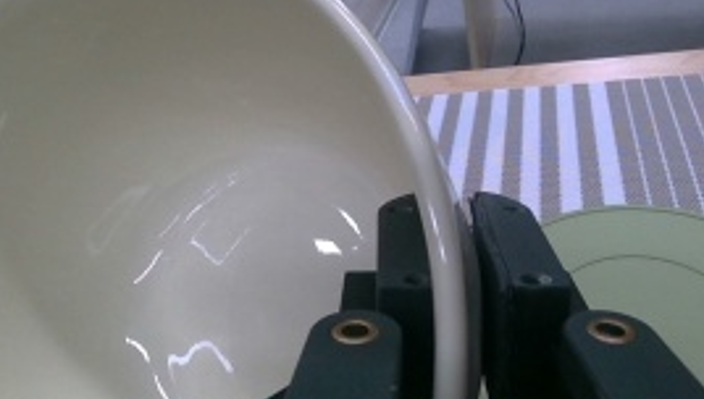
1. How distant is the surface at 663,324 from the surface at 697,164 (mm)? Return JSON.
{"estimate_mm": 122}
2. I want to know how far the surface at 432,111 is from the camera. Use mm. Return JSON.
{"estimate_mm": 419}
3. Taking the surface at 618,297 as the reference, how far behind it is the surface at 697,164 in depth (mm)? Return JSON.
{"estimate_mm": 58}
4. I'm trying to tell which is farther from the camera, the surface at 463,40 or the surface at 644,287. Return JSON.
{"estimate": "surface at 463,40"}
